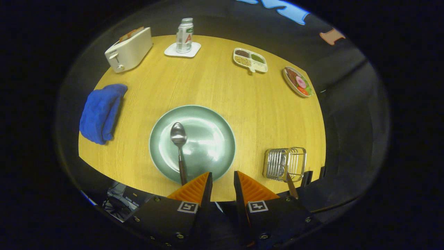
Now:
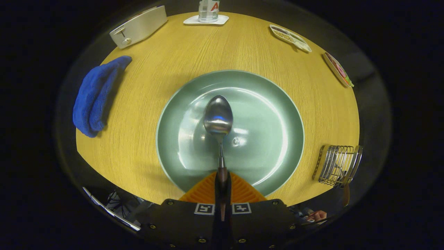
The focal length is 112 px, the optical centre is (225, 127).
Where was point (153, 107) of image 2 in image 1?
[147, 127]
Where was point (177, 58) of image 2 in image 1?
[159, 93]
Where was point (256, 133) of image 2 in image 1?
[205, 142]
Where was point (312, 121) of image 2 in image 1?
[253, 132]
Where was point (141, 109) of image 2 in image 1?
[139, 128]
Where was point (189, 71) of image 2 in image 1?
[167, 104]
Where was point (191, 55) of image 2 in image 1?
[168, 90]
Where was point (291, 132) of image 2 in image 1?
[229, 141]
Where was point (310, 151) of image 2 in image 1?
[253, 154]
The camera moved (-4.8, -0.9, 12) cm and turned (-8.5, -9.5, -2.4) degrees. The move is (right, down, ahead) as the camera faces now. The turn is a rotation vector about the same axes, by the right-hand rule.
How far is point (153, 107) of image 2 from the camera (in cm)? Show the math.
Match in image 1: (147, 127)
Lens distortion: too large to triangulate
Depth ≈ 15.0 cm
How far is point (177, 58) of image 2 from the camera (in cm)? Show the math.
Match in image 1: (159, 93)
Lens distortion: too large to triangulate
Depth ≈ 16.6 cm
